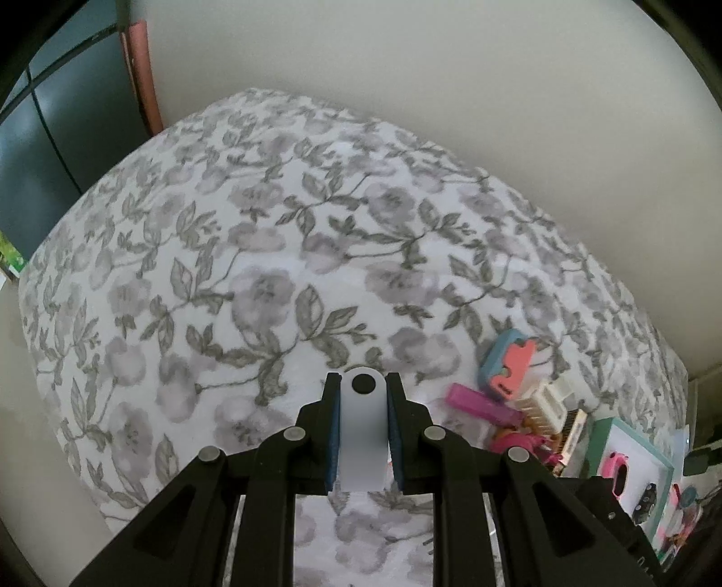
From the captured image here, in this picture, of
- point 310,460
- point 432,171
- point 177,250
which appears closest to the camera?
point 310,460

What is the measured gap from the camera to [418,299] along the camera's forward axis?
0.267 meters

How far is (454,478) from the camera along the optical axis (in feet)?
0.181

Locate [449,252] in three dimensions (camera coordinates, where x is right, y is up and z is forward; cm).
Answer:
(10.1, 6.6, 29.8)

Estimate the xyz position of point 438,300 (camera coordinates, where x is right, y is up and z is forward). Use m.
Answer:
(0.079, 0.010, 0.269)

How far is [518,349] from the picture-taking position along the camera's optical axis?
0.772 feet

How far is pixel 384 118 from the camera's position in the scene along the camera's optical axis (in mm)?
441

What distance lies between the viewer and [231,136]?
0.370 m

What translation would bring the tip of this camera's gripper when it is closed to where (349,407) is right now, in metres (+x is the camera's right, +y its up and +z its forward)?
(-0.004, -0.003, -0.028)

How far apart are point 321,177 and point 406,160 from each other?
135 mm

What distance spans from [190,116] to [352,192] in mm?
467

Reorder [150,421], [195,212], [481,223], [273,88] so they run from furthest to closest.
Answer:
1. [273,88]
2. [481,223]
3. [195,212]
4. [150,421]

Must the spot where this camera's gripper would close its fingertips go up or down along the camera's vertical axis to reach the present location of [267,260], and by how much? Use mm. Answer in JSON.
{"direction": "up", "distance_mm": 85}

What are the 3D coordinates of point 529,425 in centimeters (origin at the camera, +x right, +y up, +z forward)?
(16.2, -10.9, 21.1)

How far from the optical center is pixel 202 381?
0.210m

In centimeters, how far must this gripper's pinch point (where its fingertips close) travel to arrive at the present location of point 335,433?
4.6

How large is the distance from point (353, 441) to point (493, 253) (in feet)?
0.949

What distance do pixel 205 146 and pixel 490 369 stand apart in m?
0.517

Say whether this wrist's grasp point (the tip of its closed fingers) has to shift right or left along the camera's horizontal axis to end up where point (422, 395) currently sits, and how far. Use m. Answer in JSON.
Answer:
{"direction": "right", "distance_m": 0.054}

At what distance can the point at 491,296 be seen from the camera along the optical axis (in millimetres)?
278

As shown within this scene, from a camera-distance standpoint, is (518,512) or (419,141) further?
(419,141)

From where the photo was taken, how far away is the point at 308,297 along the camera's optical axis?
25.5 cm

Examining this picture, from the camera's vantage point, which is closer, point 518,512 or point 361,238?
point 518,512

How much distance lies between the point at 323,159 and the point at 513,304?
314mm

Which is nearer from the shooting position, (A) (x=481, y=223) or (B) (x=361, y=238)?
(B) (x=361, y=238)

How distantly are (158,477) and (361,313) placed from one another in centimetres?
25.0

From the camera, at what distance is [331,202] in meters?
0.312
